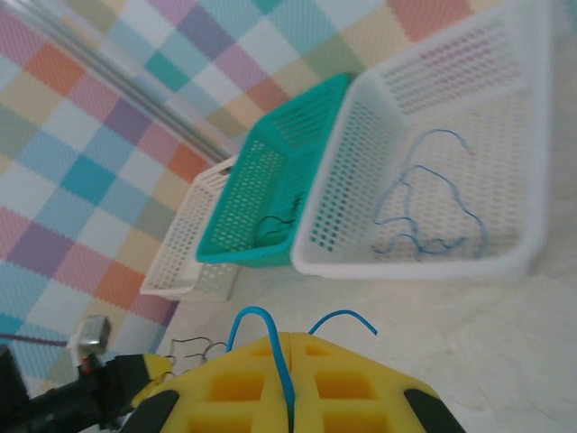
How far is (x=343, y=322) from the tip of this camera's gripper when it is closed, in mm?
390

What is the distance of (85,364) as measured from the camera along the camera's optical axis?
0.410m

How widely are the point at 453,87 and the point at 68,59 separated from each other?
0.791 m

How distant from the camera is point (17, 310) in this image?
26.43 inches

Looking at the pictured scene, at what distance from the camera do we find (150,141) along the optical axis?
0.885 m

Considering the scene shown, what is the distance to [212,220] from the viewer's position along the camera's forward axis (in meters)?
0.662

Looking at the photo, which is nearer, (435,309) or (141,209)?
(435,309)

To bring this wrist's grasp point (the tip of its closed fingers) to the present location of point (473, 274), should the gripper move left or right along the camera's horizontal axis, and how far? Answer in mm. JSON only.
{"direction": "right", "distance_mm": 143}

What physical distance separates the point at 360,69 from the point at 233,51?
0.792 ft

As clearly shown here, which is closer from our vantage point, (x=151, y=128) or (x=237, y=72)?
(x=237, y=72)

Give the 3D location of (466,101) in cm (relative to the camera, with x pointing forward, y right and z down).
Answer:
(49.5, 25.7, -16.4)

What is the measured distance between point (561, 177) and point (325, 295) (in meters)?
0.310

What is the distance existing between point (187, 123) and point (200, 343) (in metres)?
0.554

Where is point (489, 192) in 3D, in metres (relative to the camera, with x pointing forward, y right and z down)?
(0.403, 0.236, -0.029)

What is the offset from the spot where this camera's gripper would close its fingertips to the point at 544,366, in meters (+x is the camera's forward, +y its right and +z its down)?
(0.201, 0.217, 0.089)

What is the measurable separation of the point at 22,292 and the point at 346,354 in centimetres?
80.5

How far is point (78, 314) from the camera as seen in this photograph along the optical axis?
0.739 metres

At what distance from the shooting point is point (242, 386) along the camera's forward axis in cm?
7.1

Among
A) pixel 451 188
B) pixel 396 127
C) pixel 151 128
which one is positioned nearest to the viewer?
pixel 451 188

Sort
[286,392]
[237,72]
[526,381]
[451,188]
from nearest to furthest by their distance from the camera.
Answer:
[286,392], [526,381], [451,188], [237,72]

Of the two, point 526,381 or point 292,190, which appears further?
point 292,190

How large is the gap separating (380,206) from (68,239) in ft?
2.104

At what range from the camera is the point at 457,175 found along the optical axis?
0.447 meters

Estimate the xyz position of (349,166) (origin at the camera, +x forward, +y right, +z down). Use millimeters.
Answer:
(518, 95, -75)

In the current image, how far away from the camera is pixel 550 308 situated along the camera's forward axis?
31.2cm

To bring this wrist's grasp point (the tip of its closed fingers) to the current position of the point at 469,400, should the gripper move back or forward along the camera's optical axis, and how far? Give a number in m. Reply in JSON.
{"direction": "forward", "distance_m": 0.225}

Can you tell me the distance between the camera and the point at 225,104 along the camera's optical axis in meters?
0.808
